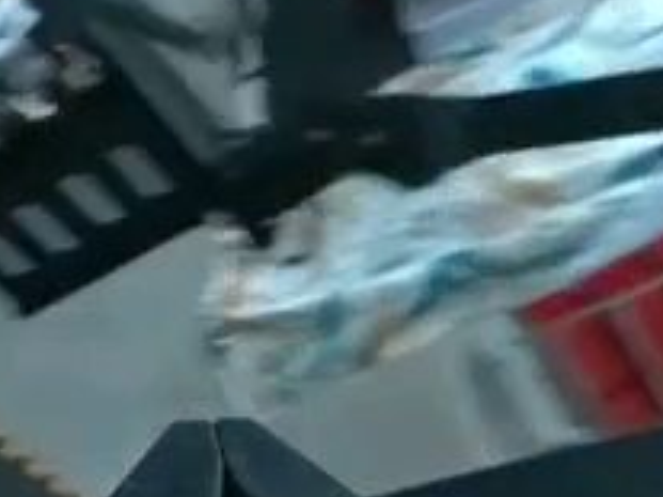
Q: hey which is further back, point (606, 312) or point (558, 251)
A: Point (606, 312)
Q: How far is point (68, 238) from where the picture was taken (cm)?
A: 72 centimetres
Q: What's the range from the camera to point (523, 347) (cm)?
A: 470 centimetres
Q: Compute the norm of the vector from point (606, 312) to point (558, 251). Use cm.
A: 219 centimetres
